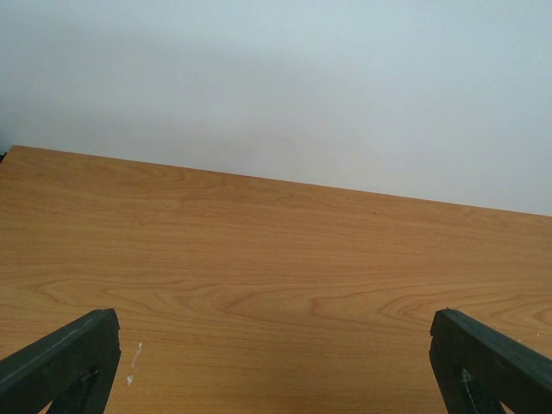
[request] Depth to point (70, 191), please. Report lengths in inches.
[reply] Approximately 17.5 inches.
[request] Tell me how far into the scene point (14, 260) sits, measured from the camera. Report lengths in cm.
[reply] Approximately 37.8 centimetres.
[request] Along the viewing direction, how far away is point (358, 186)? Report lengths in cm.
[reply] Approximately 54.9 centimetres.
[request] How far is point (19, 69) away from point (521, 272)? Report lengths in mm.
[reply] Approximately 743 millimetres.
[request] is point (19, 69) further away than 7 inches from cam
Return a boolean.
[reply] True
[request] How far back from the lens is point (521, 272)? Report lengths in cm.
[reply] Approximately 51.7 centimetres.
